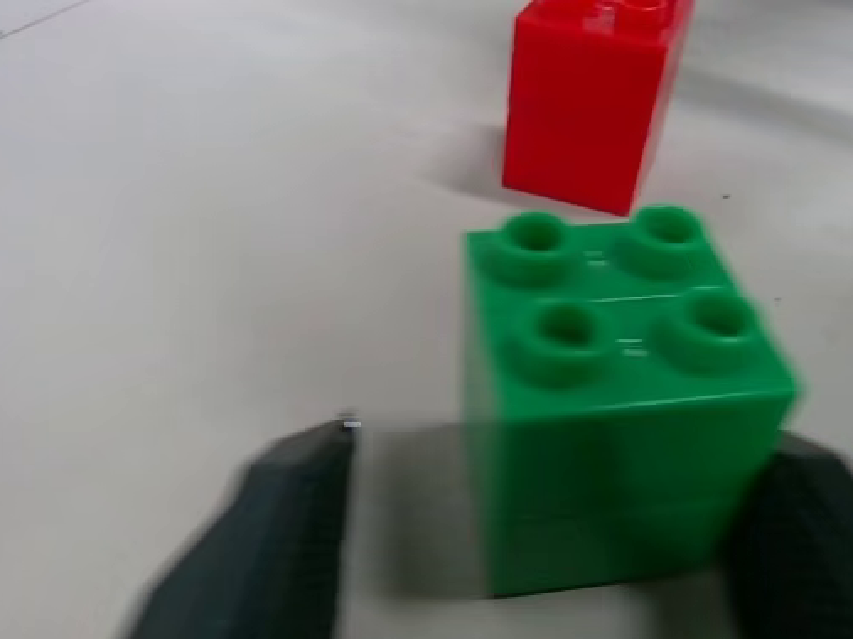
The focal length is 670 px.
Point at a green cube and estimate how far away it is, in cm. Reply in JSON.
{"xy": [629, 388], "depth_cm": 7.2}
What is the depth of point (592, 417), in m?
0.070
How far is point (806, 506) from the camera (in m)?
0.076
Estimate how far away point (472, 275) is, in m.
0.090
